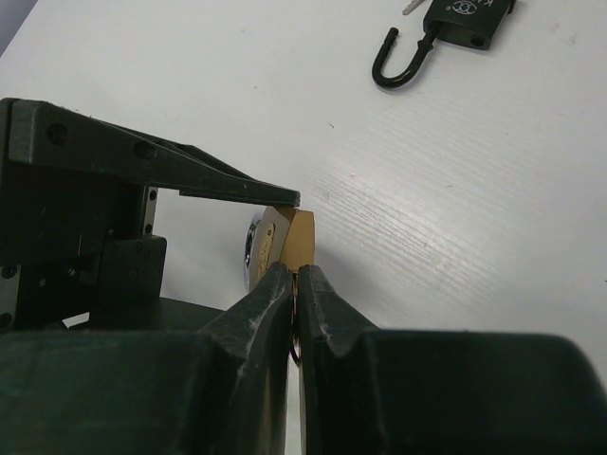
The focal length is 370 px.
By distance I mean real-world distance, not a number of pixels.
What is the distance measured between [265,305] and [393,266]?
0.626ft

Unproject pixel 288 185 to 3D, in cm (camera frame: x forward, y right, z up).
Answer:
(31.5, -1.0, 3.3)

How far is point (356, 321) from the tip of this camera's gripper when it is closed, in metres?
0.066

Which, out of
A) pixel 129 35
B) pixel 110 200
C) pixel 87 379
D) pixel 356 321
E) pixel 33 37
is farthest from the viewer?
pixel 33 37

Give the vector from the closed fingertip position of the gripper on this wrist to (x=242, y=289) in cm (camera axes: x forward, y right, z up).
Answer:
(16.0, -4.6, -3.5)

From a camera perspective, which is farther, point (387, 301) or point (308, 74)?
point (308, 74)

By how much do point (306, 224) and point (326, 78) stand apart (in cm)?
20.0

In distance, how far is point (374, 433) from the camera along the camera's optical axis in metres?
0.028

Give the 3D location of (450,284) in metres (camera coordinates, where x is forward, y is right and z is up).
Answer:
(0.254, 0.102, -0.041)

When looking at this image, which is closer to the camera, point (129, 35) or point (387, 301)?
point (387, 301)

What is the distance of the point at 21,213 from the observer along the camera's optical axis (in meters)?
0.137

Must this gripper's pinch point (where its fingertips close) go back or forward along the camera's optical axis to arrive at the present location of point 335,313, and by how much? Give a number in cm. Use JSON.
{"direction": "back", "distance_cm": 5.9}

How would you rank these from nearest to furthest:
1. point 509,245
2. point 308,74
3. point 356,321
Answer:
point 356,321, point 509,245, point 308,74

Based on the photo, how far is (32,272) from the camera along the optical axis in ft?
0.512

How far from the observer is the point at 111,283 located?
18.6cm

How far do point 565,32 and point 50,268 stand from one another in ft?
1.160

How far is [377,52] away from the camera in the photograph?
305 millimetres

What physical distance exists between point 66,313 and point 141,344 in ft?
0.564

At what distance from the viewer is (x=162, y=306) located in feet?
0.666

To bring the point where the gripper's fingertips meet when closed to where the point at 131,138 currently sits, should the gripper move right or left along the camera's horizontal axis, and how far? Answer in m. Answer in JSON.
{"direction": "left", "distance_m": 0.067}

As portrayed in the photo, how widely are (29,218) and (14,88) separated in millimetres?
488

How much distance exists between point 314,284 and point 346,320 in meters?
0.028

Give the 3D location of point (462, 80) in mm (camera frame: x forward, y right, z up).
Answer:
(282, 123, 111)

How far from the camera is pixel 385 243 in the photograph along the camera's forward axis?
0.276 meters

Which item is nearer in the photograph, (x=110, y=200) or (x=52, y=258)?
(x=52, y=258)

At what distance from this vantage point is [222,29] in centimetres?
38.3

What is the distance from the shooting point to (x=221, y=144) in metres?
0.350
